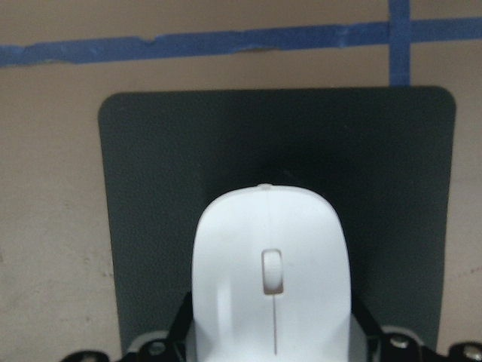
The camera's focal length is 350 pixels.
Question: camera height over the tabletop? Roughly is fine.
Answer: 16 cm

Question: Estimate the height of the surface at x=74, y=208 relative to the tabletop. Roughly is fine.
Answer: 0 cm

